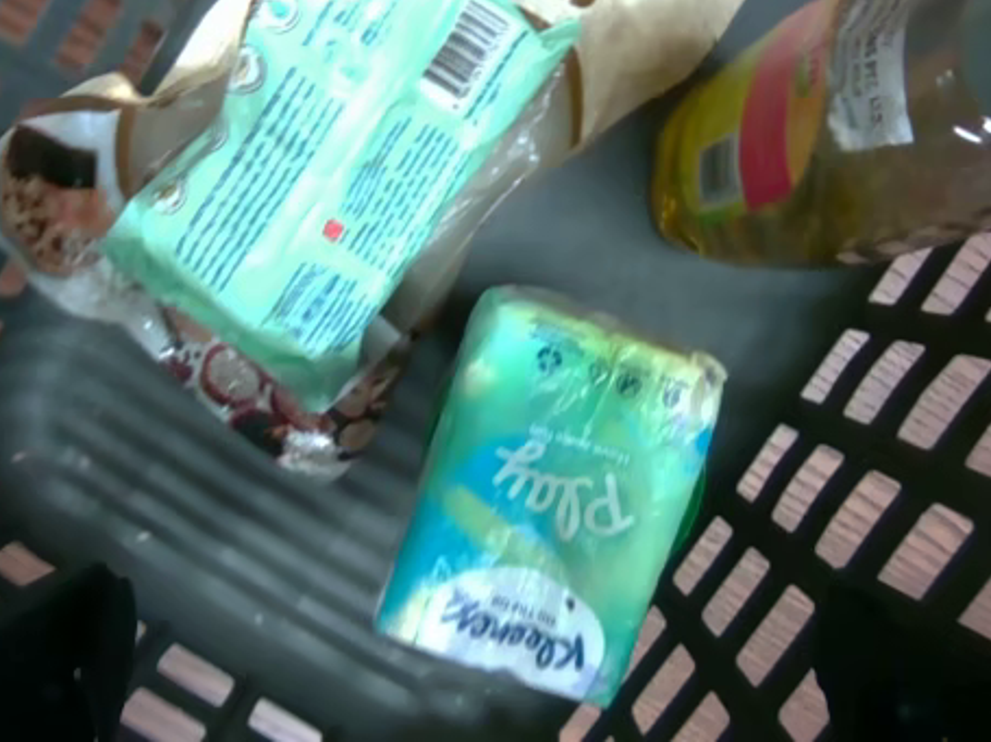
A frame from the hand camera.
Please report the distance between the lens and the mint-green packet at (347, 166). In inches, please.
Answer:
7.5 in or so.
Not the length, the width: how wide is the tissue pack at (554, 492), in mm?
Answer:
Probably around 49 mm.
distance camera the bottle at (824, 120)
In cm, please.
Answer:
Maybe 12.8 cm.
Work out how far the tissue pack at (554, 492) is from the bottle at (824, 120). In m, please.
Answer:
Somewhere around 0.083 m.
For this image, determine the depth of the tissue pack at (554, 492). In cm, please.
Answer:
12.5 cm, roughly.
